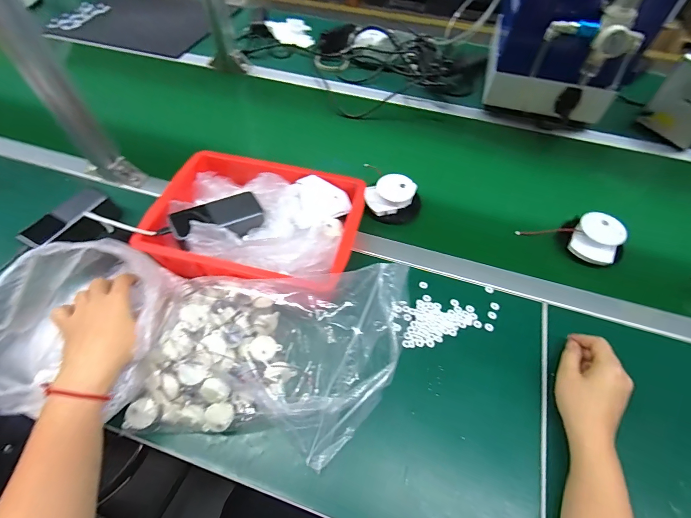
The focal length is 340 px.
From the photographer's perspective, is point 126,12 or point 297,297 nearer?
point 297,297

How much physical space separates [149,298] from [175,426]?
0.518 ft

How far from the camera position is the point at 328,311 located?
0.37m

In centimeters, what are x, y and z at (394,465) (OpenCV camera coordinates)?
(5.8, 24.6, 40.9)

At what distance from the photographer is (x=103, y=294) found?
0.41 metres

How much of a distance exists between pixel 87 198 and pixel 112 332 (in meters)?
0.29

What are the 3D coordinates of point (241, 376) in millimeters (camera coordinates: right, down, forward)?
(-124, 140, 408)

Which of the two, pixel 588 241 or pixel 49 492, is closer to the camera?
pixel 49 492

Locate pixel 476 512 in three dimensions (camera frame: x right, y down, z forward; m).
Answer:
(0.144, 0.279, 0.378)

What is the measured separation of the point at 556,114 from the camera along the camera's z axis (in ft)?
2.39

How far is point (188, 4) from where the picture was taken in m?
1.18

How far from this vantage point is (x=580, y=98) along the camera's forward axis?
0.71 metres

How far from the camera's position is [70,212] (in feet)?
1.77

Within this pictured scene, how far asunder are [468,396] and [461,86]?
0.74 m

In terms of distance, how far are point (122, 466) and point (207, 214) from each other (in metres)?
0.50

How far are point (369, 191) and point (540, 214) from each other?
0.64 m

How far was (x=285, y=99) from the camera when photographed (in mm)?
922

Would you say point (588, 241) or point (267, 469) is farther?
point (588, 241)

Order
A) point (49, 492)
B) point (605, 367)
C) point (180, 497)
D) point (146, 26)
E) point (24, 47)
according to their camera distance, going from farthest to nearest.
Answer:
point (146, 26) → point (180, 497) → point (24, 47) → point (605, 367) → point (49, 492)

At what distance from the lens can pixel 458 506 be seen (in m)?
0.38

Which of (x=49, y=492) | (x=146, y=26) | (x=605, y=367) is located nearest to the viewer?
(x=49, y=492)

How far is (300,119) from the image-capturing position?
96.5 cm

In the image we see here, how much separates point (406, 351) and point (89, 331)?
381 millimetres
